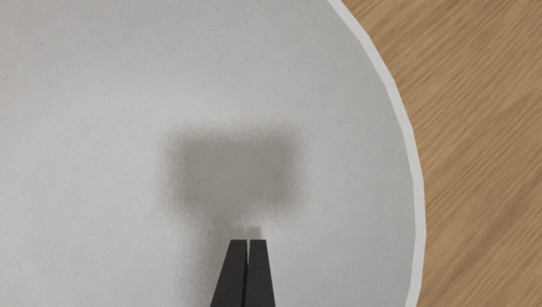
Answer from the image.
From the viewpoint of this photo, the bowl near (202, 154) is 11.6 cm away.
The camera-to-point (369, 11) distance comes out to 13.7 cm.
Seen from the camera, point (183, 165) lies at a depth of 11.4 cm.
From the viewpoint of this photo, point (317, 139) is 10.6 cm away.
